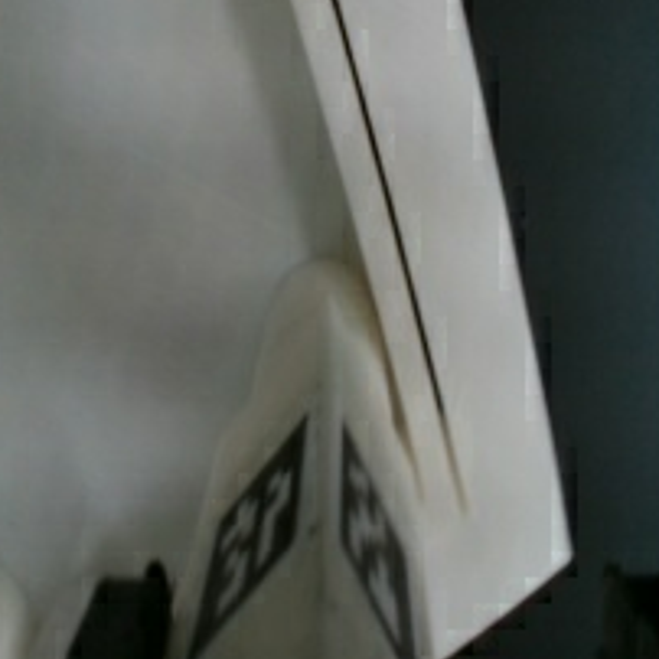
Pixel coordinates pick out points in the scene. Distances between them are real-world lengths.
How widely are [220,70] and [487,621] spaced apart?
10.2cm

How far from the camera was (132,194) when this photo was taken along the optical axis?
0.134 m

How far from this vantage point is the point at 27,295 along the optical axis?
0.140 metres

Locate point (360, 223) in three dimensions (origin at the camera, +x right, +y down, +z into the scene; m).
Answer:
(0.007, -0.013, 0.108)

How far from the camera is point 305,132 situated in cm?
13.1

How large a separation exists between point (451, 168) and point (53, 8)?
3.74 inches

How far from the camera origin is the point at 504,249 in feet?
0.358

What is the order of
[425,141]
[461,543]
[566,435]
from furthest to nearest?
1. [566,435]
2. [461,543]
3. [425,141]

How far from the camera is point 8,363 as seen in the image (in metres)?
0.144

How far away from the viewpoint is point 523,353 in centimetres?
11.4

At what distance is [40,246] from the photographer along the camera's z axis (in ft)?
0.450

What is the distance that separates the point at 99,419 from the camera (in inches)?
5.83

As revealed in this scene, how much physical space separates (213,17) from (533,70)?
0.260 ft

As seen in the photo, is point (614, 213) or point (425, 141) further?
point (614, 213)

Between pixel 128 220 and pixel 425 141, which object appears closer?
pixel 425 141

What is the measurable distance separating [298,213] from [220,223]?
0.021m

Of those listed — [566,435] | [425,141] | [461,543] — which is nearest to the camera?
[425,141]

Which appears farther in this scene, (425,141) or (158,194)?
(158,194)

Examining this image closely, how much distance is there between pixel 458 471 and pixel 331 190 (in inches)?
2.02

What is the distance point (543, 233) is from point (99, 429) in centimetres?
12.7

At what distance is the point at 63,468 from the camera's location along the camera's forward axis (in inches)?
5.95

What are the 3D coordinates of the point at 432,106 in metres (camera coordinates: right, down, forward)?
(0.021, -0.025, 0.103)

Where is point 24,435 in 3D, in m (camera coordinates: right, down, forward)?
(-0.086, 0.017, 0.149)
